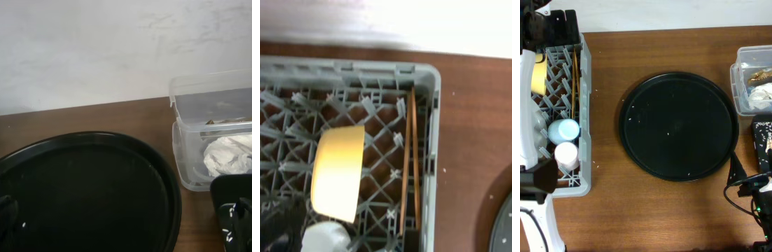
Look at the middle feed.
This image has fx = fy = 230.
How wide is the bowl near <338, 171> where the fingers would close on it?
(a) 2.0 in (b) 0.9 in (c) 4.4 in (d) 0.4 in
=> a
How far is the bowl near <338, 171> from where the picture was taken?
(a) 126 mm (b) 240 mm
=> b
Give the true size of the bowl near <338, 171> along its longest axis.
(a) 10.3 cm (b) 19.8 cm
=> a
